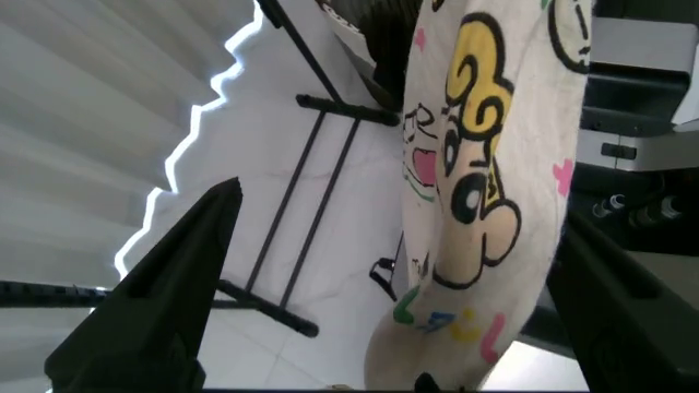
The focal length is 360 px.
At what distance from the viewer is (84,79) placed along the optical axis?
998 mm

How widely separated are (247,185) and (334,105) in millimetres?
430

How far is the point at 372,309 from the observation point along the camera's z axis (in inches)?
40.79

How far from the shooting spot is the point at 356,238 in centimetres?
112.4

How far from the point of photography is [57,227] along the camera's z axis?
1045 millimetres

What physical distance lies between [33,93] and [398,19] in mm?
946

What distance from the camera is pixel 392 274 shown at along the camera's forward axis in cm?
104.8

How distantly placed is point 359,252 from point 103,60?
0.949m

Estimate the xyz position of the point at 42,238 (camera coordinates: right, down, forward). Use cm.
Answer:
(-88.6, 11.6, 102.3)

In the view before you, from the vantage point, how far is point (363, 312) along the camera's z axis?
104.2 centimetres

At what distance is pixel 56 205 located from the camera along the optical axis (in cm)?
102.2

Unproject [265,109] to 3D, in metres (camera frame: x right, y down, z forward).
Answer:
(-0.320, -0.349, 1.397)

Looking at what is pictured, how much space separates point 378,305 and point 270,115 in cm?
82.1

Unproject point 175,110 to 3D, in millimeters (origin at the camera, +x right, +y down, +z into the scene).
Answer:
(-608, -311, 1251)

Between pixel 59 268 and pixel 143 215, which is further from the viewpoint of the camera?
pixel 143 215

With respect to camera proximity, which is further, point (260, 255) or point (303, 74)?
point (303, 74)

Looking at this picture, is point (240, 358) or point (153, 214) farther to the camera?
point (153, 214)

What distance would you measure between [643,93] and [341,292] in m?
0.848

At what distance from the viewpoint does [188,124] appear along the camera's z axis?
131.4cm

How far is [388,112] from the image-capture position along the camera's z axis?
1.194 meters

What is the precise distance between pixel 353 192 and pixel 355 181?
0.126 feet
